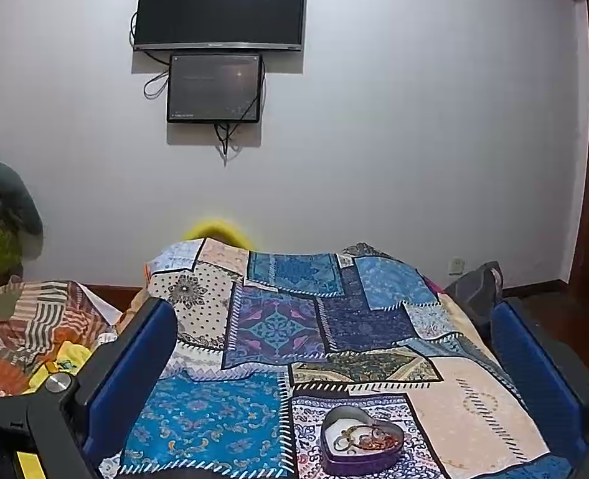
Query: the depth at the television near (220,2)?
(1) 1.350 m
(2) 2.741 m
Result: (1) 1.350 m
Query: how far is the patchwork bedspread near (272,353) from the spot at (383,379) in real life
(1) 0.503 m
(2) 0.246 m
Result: (2) 0.246 m
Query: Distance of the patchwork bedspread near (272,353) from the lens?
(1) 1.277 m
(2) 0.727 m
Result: (2) 0.727 m
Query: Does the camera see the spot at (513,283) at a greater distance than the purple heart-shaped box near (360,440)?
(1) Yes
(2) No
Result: (1) Yes
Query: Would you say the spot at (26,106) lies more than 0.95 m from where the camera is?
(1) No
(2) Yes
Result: (2) Yes
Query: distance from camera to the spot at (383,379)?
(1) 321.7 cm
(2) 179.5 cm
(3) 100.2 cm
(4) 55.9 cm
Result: (4) 55.9 cm
